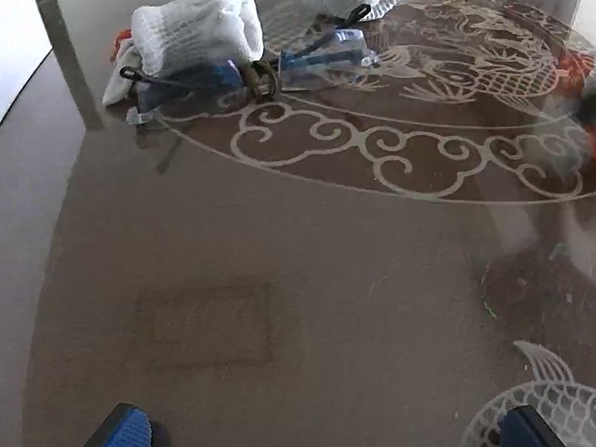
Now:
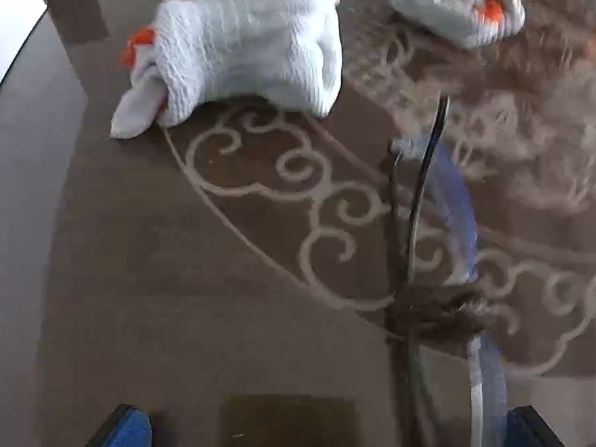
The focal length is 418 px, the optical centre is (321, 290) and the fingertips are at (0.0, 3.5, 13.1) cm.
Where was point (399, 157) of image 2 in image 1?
[308, 85]
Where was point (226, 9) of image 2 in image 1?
[178, 5]
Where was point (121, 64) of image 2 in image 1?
[109, 61]
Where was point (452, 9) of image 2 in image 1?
out of view
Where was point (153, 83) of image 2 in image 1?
[131, 56]
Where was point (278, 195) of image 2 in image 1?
[217, 115]
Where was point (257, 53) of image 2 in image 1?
[199, 26]
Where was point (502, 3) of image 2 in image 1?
out of view
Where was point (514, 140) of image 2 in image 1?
[406, 68]
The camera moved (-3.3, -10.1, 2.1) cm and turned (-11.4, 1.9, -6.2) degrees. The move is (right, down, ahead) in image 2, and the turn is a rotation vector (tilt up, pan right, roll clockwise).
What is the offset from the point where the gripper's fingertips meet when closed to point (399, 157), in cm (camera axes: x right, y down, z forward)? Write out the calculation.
In image 1: (308, 85)
Lens distortion: too large to triangulate
Depth ≈ 17.1 cm
Right of the camera ≈ 3.4 cm
Down from the camera ≈ -5.7 cm
From the fingertips = (right, down, depth) - fingertips = (3.4, -5.7, 17.1) - (0.0, 3.5, 13.1) = (3.4, -9.2, 4.0) cm
Between the fingers? no
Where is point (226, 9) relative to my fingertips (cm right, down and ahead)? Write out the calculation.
In image 1: (178, 5)
Lens distortion: too large to triangulate
Depth ≈ 14.1 cm
Right of the camera ≈ -3.9 cm
Down from the camera ≈ -11.6 cm
From the fingertips = (right, down, depth) - fingertips = (-3.9, -11.6, 14.1) - (0.0, 3.5, 13.1) = (-3.9, -15.1, 1.0) cm
Between the fingers? no
